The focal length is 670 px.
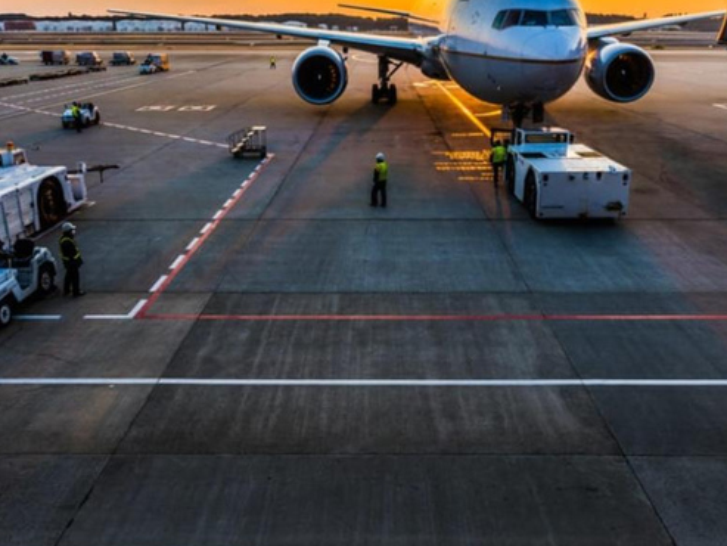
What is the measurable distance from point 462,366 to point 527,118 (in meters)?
28.2

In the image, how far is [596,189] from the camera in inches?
795

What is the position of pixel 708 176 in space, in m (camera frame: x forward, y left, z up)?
(26.58, -13.35, 3.79)

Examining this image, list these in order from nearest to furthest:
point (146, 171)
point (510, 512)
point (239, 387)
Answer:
point (510, 512) → point (239, 387) → point (146, 171)

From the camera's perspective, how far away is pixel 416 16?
4604 centimetres

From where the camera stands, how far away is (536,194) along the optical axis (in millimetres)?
20759

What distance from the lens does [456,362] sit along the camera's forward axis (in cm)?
1234

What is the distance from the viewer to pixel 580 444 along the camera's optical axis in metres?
9.94

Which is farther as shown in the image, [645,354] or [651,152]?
[651,152]

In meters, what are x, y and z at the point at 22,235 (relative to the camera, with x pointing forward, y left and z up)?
(18.42, 9.72, 1.07)

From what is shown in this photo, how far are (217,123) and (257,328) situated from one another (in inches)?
1116

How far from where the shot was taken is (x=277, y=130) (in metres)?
36.3

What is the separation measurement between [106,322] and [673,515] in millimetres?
10743

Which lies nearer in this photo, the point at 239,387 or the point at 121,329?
the point at 239,387

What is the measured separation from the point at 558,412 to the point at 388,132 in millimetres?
27041

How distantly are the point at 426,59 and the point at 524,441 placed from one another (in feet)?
103

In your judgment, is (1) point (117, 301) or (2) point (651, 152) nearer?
(1) point (117, 301)

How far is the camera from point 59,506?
847cm

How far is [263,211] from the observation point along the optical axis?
71.2ft

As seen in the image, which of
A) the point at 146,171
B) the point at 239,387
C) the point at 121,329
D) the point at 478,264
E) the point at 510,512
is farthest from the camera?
the point at 146,171

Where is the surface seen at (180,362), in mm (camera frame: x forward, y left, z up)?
(12212, 3380, -1638)

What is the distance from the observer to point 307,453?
961 centimetres

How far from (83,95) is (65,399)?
49.0 m
